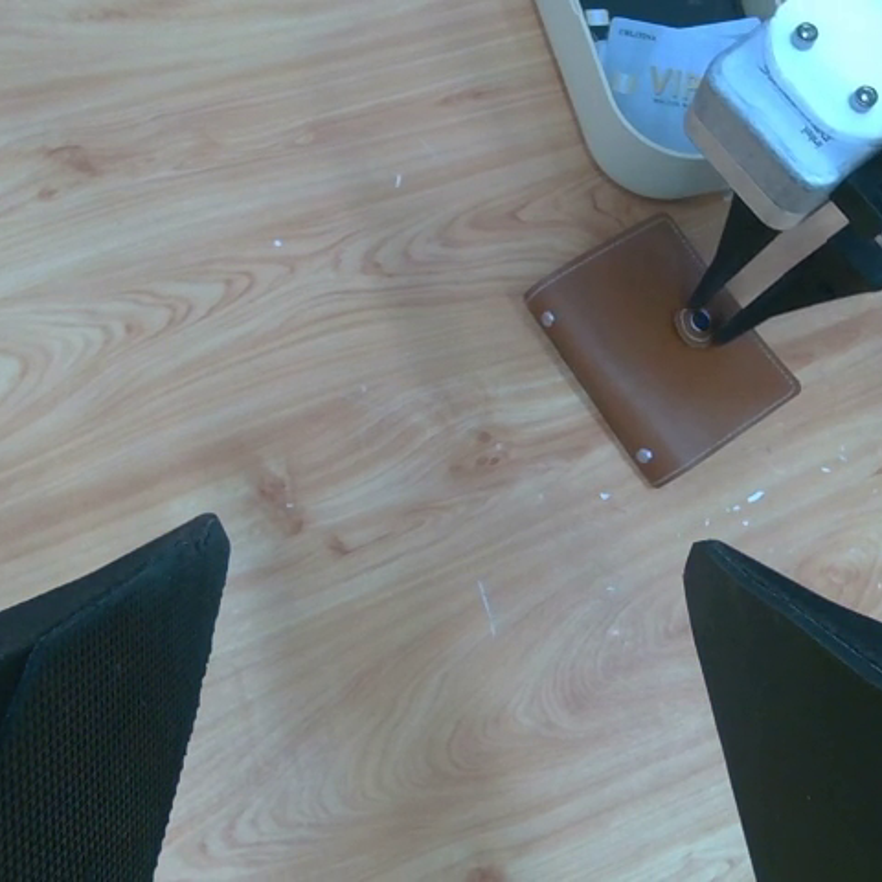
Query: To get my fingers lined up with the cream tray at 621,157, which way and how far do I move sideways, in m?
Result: 0.070 metres to the right or so.
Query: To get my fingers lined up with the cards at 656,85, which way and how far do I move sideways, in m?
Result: 0.089 metres to the right or so.
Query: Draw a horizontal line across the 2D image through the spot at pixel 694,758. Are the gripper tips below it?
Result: No.
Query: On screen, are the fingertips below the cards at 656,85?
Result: Yes.
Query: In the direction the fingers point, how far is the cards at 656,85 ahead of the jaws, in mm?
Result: Around 291 millimetres to go.
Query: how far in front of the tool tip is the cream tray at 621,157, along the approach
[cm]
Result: Roughly 25.2 centimetres ahead of the tips.
